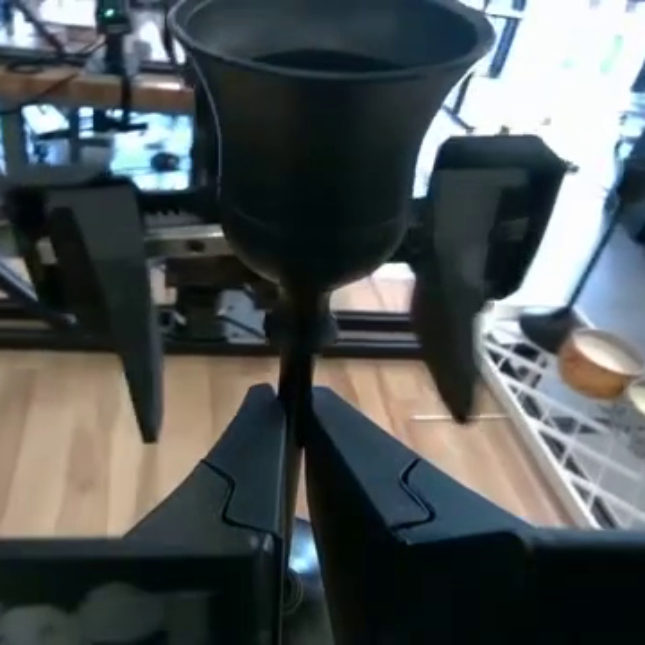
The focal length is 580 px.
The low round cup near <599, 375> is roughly 6.1 cm across.
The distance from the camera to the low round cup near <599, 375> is 46.5 cm.
